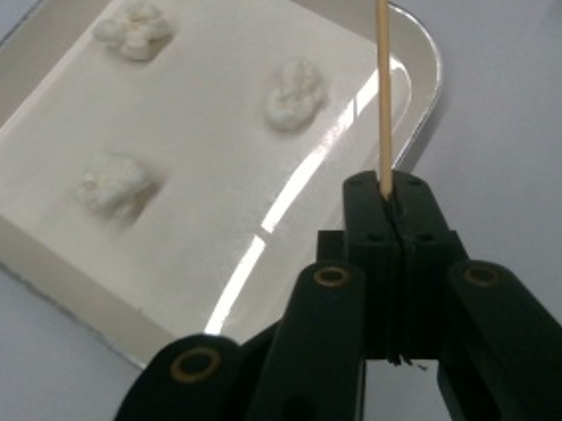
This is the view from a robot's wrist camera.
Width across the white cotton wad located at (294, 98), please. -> 1.9 centimetres
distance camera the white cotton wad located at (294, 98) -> 16.0 centimetres
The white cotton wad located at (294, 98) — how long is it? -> 2.8 centimetres
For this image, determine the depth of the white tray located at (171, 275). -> 15.4 centimetres
